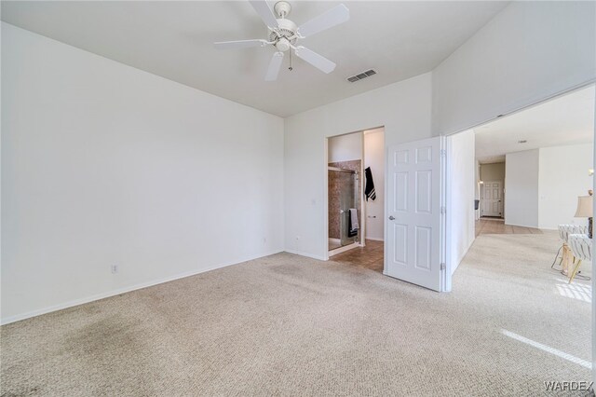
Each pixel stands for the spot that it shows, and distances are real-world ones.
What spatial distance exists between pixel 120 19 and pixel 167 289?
3221 millimetres

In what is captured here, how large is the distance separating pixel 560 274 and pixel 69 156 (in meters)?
7.12

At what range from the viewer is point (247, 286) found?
10.8ft

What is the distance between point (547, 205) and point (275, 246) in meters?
9.66

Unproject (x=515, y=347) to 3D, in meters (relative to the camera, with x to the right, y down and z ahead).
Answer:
(1.86, 1.27, 1.94)

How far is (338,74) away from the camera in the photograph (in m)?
3.33

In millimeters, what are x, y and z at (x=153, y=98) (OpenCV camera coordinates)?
(-2155, -1490, 3385)

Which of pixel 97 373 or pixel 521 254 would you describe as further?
pixel 521 254

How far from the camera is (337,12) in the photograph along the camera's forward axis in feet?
5.63

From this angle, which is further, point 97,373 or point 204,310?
point 204,310

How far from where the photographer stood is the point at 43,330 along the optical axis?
7.34 ft

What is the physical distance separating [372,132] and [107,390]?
672 cm

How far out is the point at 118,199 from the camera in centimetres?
306

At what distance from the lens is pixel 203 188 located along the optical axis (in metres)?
3.96

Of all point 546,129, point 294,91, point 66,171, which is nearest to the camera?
point 66,171

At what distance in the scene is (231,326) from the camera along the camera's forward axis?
7.50ft

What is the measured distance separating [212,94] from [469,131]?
18.1ft

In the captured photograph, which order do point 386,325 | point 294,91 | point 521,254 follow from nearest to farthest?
point 386,325
point 294,91
point 521,254

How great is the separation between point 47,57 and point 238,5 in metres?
2.35

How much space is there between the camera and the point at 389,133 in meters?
3.71

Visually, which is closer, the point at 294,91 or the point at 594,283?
the point at 594,283

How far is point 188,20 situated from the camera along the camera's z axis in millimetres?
2318

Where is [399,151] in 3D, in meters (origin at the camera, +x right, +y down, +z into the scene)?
(1.57, -0.73, 3.53)
